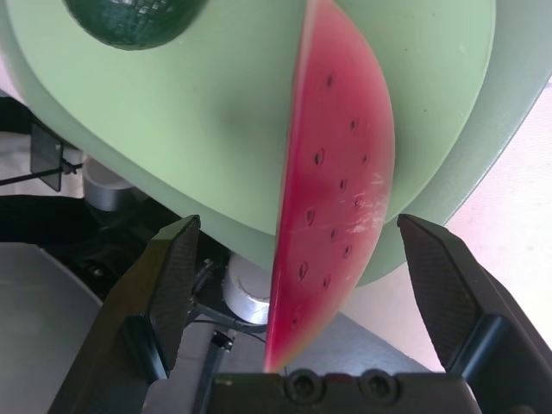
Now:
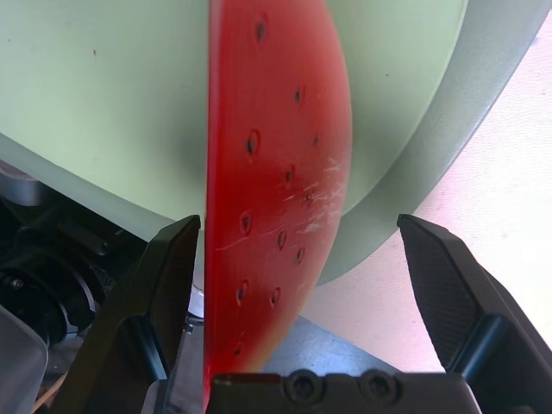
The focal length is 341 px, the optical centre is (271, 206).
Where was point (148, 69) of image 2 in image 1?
[231, 101]
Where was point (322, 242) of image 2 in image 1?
[366, 244]
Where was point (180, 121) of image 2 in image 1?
[253, 142]
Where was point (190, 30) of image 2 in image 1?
[267, 73]
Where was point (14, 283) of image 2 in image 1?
[96, 272]
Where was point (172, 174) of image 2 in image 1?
[242, 185]
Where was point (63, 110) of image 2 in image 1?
[159, 132]
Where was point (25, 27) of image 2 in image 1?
[140, 69]
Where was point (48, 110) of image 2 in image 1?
[148, 131]
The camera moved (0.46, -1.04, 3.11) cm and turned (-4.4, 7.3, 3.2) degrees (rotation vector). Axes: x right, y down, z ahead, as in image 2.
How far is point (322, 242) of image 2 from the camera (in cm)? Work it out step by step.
In image 1: (366, 244)
Lens distortion: small
With the camera's turn undone = (366, 244) rotated by (4.4, -7.3, -3.2) degrees = (321, 213)
Disparity in y = 213 - 242 = -29 px
Pixels from centre = 213 - 206 = 7 px
Depth = (focal length * move down - pixels from centre * move ahead) / disparity = (341 * (-1.04) - 7 * 3.11) / (-29) = (-354.64 - 21.77) / (-29) = -376.41 / (-29) = 13.0 cm
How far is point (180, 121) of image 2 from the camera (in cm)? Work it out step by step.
In image 1: (253, 142)
Lens distortion: small
With the camera's turn undone = (253, 142) rotated by (4.4, -7.3, -3.2) degrees = (204, 116)
Disparity in x = 204 - 180 = 24 px
Pixels from centre = 204 - 271 = -67 px
Depth = (focal length * move right - pixels from centre * move ahead) / disparity = (341 * 0.46 - (-67) * 3.11) / 24 = (156.86 - (-208.37)) / 24 = 365.23 / 24 = 15.2 cm
